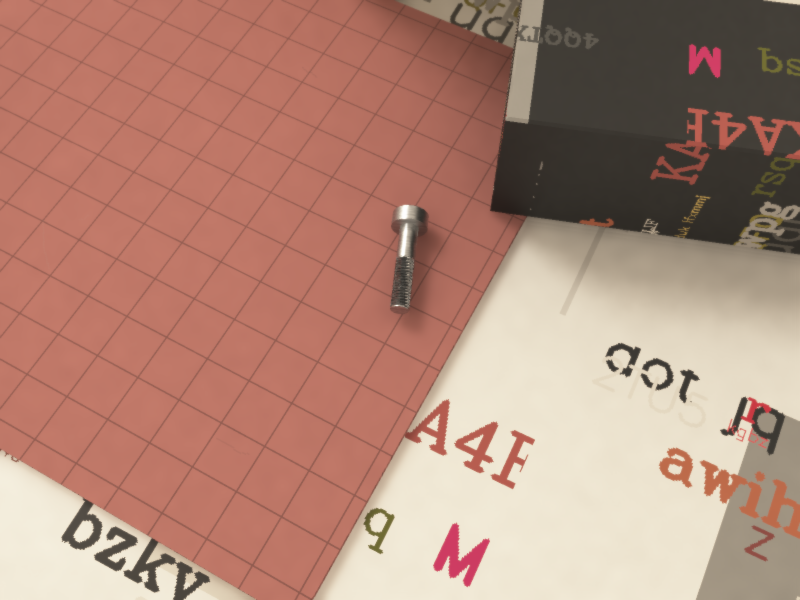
### Pixel x=519, y=41 is how far from the bolt at x=408, y=234? In mm, please.
65 millimeters.

### Estimate how far from the lens the bolt at x=408, y=234 is. In mm, please.
272 millimeters.

### What is the direct line distance between pixel x=370, y=486 and pixel x=599, y=43? In mm, please.
142 millimeters.

### Measure pixel x=586, y=110 to pixel x=638, y=25, straight line. In mm, please.
36 millimeters.

### What is the true 3D distance from pixel x=779, y=103 to pixel x=519, y=126? In mm, please.
72 millimeters.

